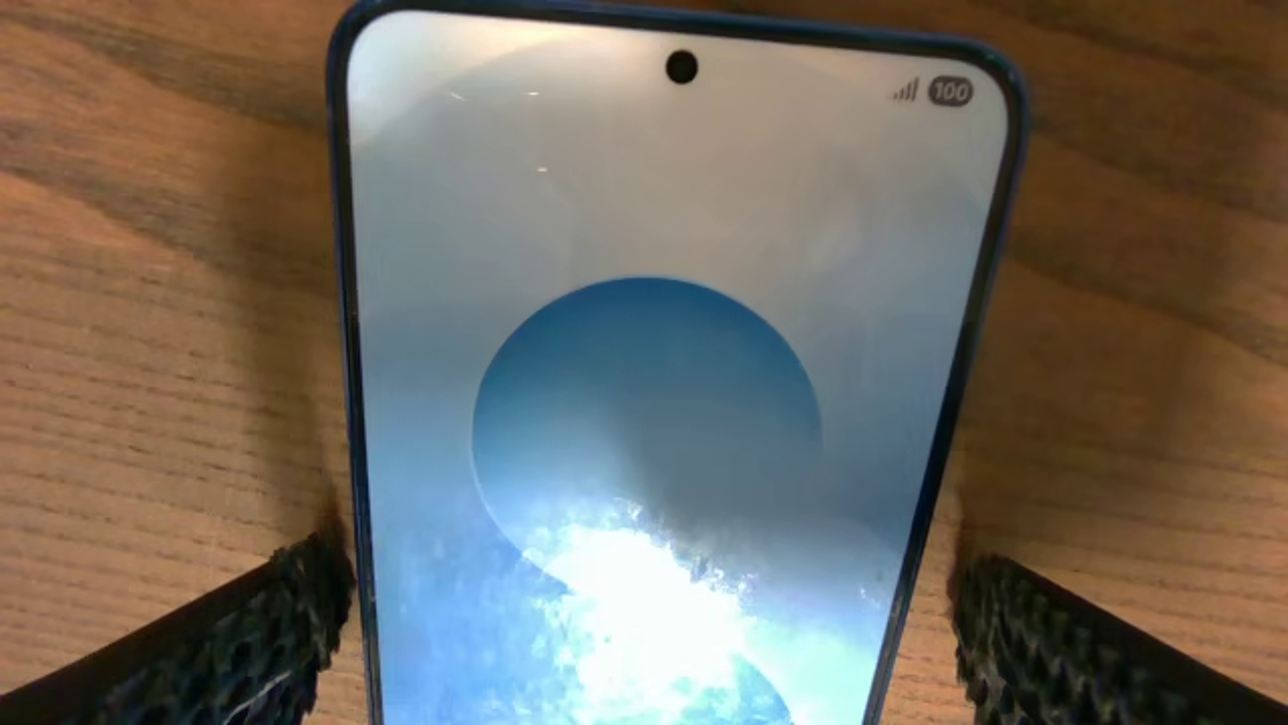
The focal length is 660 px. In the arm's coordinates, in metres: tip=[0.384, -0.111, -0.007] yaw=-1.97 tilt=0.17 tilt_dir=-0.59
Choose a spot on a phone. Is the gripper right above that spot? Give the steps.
Phone: pixel (673, 202)
Going straight down, the gripper lands at: (642, 594)
Offset right in the image ≈ 0.004 m
Offset up in the image ≈ 0.056 m
Image right, in the arm's axes = (cos(yaw), sin(yaw)) = (cos(-1.97), sin(-1.97)) = (-0.389, -0.921)
Image up, in the arm's axes = (-sin(yaw), cos(yaw)) = (0.921, -0.389)
Move = offset right * image right + offset up * image up = 0.004 * (-0.389, -0.921) + 0.056 * (0.921, -0.389) = (0.050, -0.025) m
New position = tip + move = (0.384, -0.111) + (0.050, -0.025) = (0.434, -0.136) m
Distance to move = sqrt(0.050^2 + (-0.025)^2) = 0.056 m
Lined up (within 0.02 m)? 0.056 >= 0.02, so no
